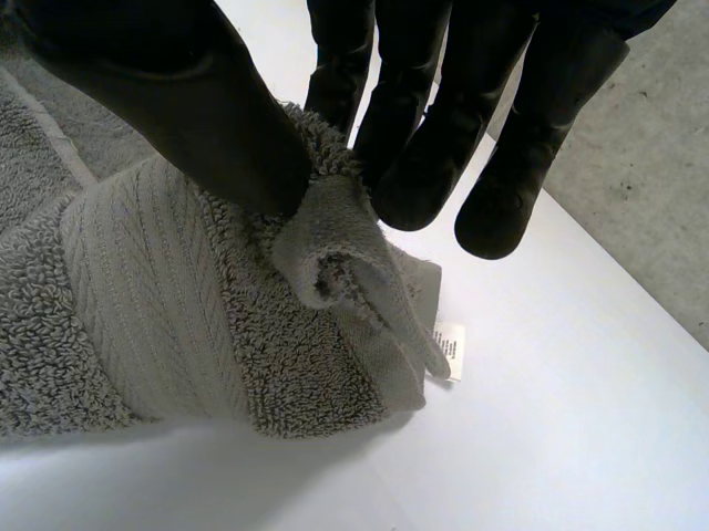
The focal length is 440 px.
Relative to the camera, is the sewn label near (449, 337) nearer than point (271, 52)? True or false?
True

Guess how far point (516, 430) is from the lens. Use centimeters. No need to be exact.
27

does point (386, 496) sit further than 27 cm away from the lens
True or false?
False

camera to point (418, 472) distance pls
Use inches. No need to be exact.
8

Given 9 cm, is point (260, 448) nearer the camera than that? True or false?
False

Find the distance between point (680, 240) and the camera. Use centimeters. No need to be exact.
55

